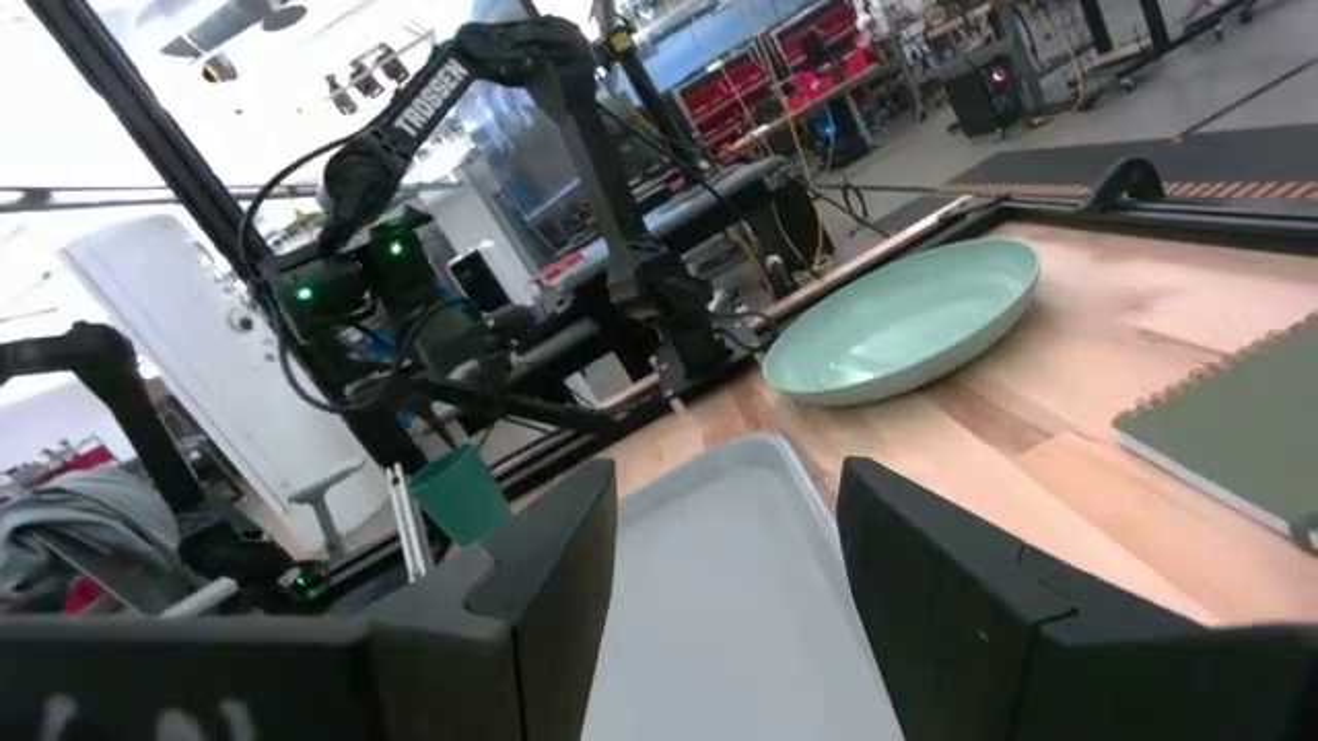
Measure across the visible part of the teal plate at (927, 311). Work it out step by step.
Physical size ≈ 24.6 cm
Edge pixels: (776, 389), (1036, 260)
Apparent size = √((1036 - 776)² + (389 - 260)²) = 290 px
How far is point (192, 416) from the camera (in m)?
3.579
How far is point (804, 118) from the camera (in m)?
4.672
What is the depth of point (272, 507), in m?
3.745
